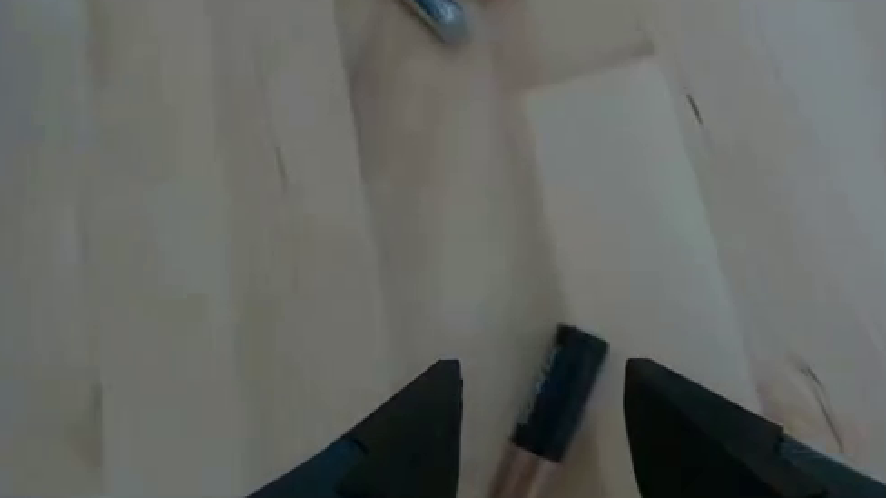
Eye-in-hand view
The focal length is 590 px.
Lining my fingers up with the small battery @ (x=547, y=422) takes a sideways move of 0.005 metres to the right.
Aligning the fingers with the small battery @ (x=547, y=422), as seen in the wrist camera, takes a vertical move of 0.029 metres down.
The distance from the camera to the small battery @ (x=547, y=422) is 0.144 metres.
